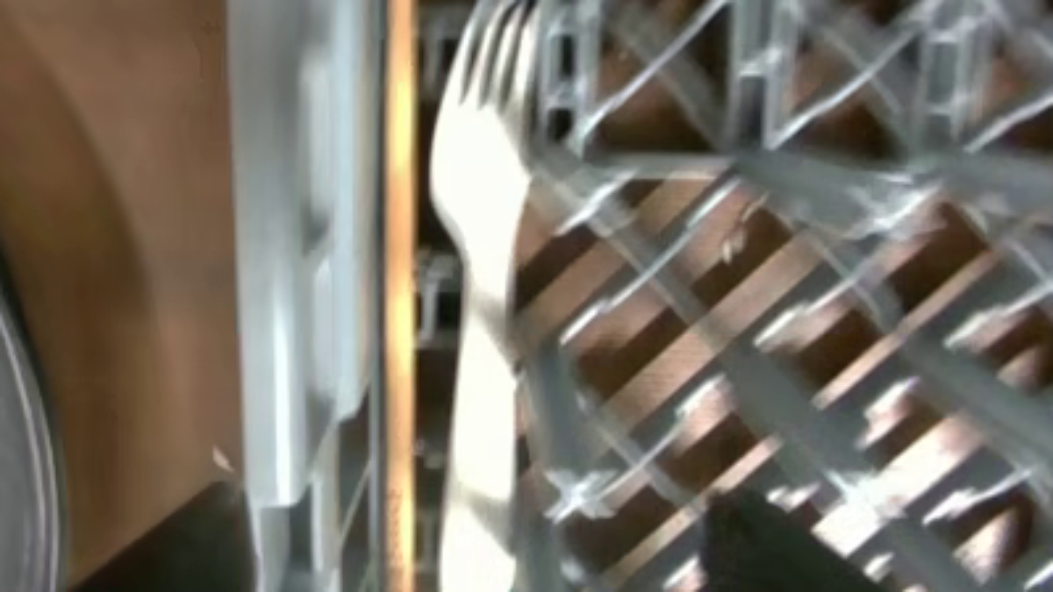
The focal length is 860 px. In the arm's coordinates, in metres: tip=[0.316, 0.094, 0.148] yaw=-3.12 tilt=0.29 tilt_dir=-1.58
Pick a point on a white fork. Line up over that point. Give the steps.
White fork: pixel (475, 272)
Spot straight below the gripper: (476, 291)
Error right in the image: about -0.001 m
Error up in the image: about 0.005 m
Image right, in the arm's axes = (cos(yaw), sin(yaw)) = (cos(-3.12), sin(-3.12)) = (-1.000, -0.022)
Image up, in the arm's axes = (-sin(yaw), cos(yaw)) = (0.022, -1.000)
Move = error right * image right + error up * image up = -0.001 * (-1.000, -0.022) + 0.005 * (0.022, -1.000) = (0.001, -0.005) m
Goal = tip + move = (0.316, 0.094) + (0.001, -0.005) = (0.317, 0.089) m
Distance to move = sqrt(0.001^2 + (-0.005)^2) = 0.005 m
Lined up before the move (within 0.02 m)? 0.005 < 0.02, so yes
